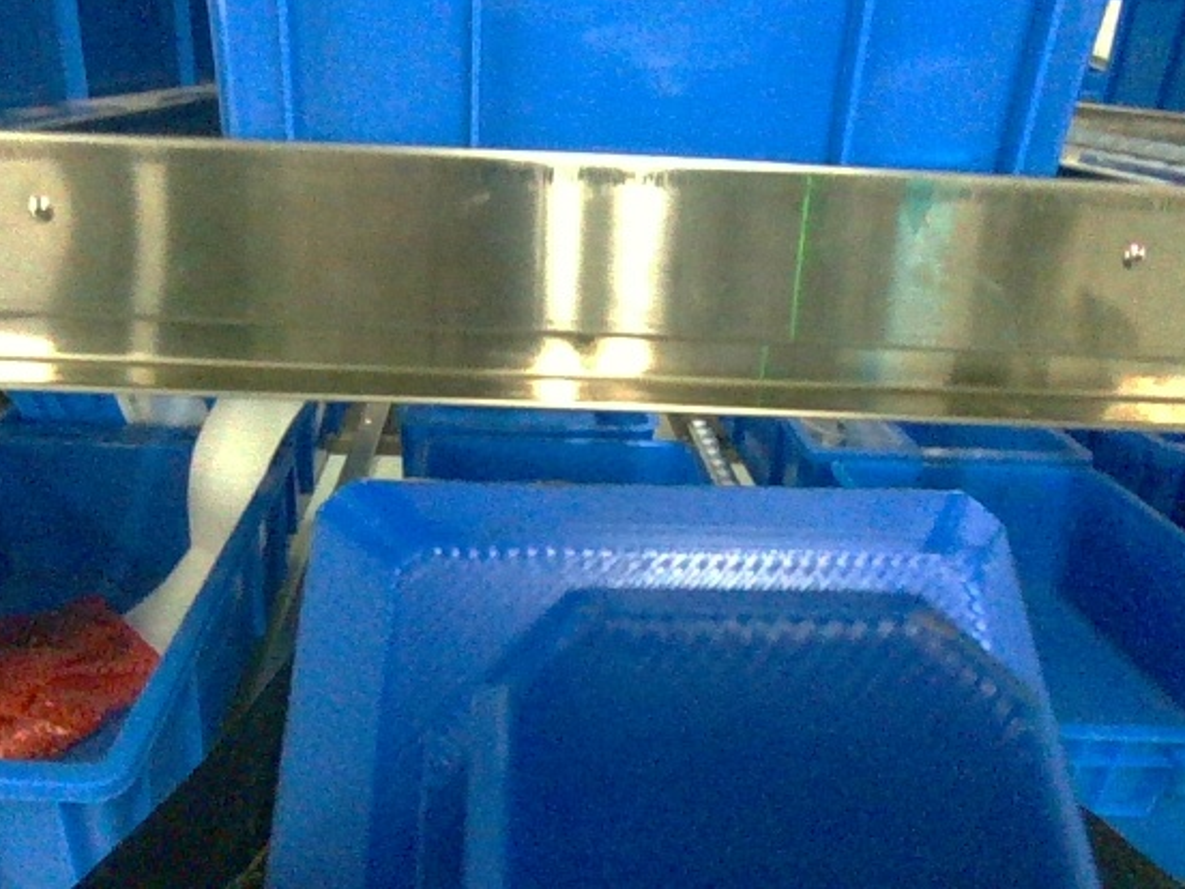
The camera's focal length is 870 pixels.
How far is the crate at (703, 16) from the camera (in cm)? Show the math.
True span ~ 30.5 cm
Endpoints: (213, 16), (1098, 16)
Span in the image = 1098 - 213 = 885 px
Depth = focal length * true span / span in the image = 870 * 30.5 / 885 = 30.0 cm
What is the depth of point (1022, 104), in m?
0.310
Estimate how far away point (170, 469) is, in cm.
96.2
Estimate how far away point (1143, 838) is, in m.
0.670
